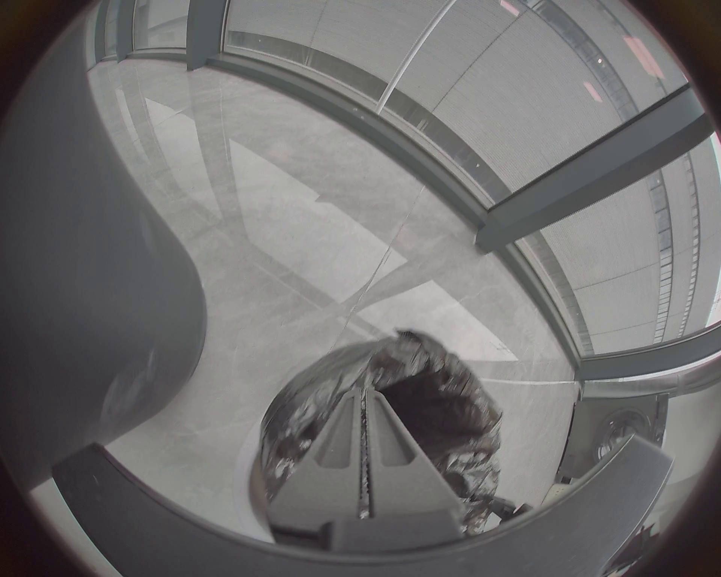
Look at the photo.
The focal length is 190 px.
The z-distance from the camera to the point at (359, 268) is 0.419 metres.
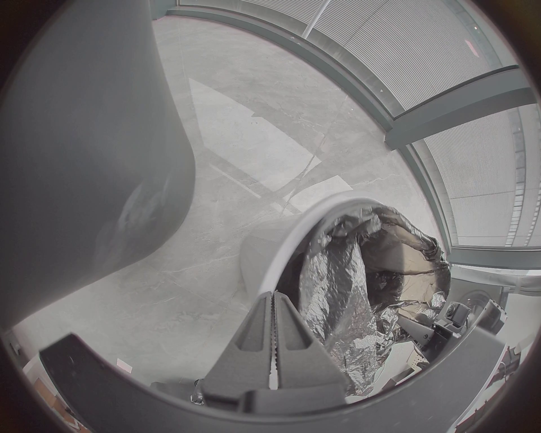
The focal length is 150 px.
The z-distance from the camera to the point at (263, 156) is 0.354 metres.
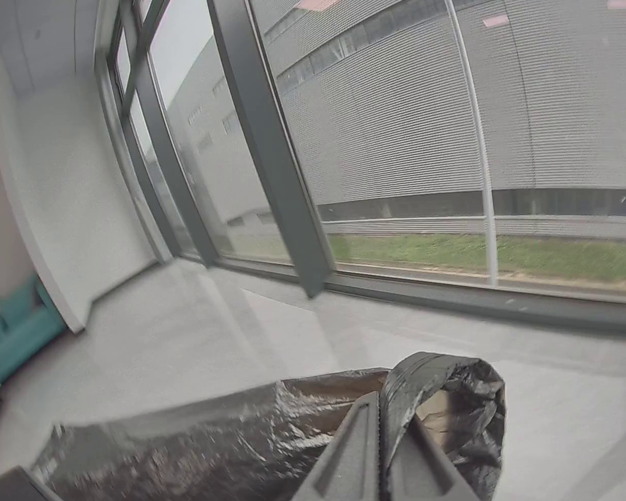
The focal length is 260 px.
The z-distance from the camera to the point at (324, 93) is 0.840 metres.
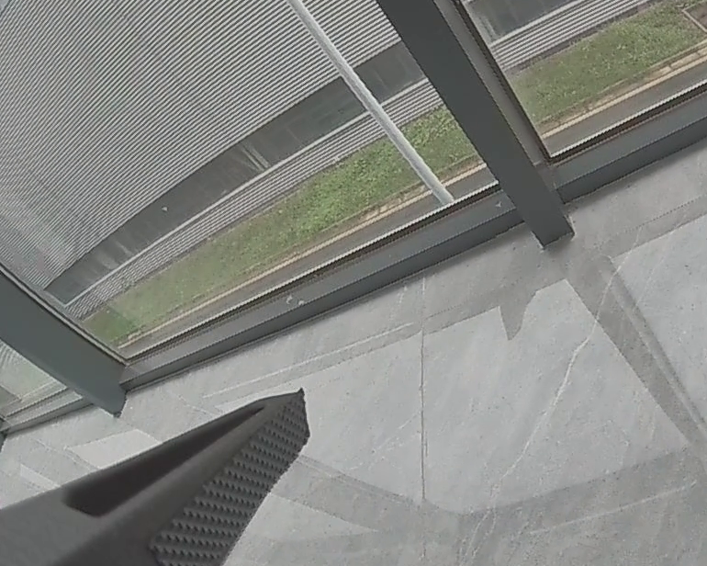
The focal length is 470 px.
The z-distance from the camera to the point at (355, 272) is 1.090 metres.
